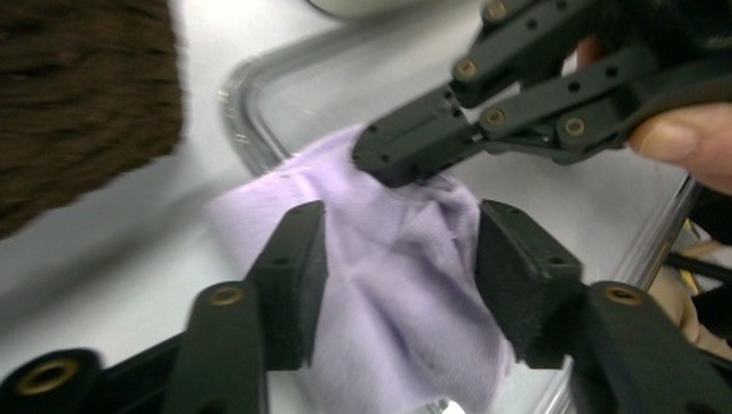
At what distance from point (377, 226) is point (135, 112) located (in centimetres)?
7.7

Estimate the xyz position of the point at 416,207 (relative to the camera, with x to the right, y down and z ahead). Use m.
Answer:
(0.016, 0.000, 0.121)

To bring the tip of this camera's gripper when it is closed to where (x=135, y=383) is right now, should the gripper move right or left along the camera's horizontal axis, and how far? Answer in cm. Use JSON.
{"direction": "left", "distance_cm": 4.3}

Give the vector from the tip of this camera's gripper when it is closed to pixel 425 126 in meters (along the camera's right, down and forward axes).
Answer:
(0.009, -0.033, 0.007)

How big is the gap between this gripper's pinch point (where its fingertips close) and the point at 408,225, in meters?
0.004

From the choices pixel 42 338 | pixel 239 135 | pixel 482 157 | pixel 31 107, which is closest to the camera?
pixel 31 107

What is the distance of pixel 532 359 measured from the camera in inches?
2.60

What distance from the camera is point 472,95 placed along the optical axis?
0.417 ft

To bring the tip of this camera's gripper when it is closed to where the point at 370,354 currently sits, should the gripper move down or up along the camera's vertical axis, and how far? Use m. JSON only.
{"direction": "down", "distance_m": 0.032}

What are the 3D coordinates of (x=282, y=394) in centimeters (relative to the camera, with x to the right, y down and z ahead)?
(-2.7, 6.0, 12.0)

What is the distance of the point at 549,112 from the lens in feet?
0.358

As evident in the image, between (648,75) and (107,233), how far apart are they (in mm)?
166

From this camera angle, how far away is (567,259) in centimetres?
6.4

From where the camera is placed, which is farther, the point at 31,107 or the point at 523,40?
the point at 523,40

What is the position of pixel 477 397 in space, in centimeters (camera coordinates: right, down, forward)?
(3.1, 5.4, 10.6)

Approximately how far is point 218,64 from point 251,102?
2.2 cm

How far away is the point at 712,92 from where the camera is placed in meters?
0.098

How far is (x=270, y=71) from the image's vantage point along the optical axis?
0.162 metres

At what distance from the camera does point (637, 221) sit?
0.738 ft

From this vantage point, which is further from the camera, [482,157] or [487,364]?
[482,157]

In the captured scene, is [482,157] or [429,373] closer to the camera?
[429,373]

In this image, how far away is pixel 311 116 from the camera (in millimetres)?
163

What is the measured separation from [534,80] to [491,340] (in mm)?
93

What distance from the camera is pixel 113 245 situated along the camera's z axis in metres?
0.118

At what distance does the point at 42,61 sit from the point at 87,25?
0.011 meters

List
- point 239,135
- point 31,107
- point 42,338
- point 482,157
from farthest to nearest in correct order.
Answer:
1. point 482,157
2. point 239,135
3. point 42,338
4. point 31,107
